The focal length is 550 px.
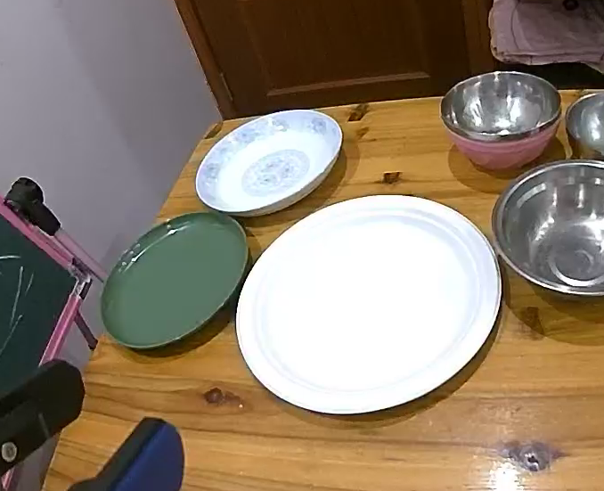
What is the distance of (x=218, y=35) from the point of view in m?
1.615

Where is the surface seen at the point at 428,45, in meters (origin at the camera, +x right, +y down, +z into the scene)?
(0.349, -0.581, 1.472)

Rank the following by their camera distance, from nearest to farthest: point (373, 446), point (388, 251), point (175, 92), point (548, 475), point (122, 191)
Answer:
point (548, 475) → point (373, 446) → point (388, 251) → point (122, 191) → point (175, 92)

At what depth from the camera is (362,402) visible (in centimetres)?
37.0

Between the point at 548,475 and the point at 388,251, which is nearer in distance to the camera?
the point at 548,475

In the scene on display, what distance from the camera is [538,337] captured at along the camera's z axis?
0.376 meters

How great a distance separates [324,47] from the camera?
5.133 feet

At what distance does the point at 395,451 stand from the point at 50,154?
3.539 ft

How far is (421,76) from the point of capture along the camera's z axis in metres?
1.552

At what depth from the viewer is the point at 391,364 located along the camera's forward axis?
400 mm

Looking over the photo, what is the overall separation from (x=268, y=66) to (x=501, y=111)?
50.05 inches

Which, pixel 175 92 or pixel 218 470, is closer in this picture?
pixel 218 470

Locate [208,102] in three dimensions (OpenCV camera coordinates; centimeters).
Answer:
(-32.1, -46.8, 174.3)

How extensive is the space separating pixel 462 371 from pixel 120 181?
1.199 meters

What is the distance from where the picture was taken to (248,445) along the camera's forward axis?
15.56 inches

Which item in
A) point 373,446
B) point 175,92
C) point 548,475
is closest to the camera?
point 548,475

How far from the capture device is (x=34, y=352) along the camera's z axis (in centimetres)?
71.7

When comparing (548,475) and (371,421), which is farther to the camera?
(371,421)

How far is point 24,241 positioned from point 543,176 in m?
0.700

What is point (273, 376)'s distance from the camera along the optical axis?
0.414 meters

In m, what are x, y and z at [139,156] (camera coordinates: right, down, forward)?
(-0.455, -0.243, 1.449)

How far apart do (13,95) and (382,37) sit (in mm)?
1008

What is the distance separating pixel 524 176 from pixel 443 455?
23.6cm
